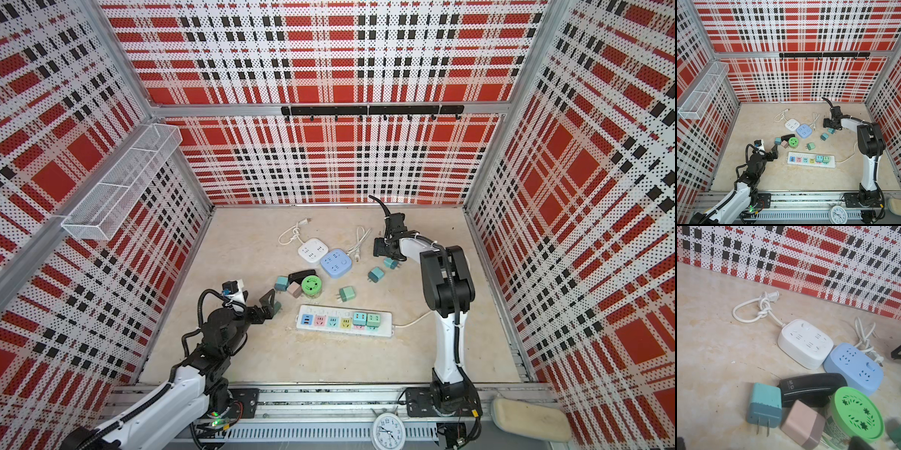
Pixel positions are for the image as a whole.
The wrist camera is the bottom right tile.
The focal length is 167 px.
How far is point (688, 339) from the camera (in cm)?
28.1
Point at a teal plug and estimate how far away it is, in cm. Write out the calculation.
Location: (764, 403)
Edges: (748, 406), (781, 413)
Size in pixels = sqrt((781 - 748)**2 + (413 - 406)**2) = 34 px
Real size ~ 4.2 cm
Distance = focal length * real size / size in pixels = 167 * 4.2 / 34 = 20.6 cm
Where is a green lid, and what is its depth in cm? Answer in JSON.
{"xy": [857, 413], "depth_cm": 21.1}
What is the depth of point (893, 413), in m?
0.301
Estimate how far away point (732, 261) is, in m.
0.524
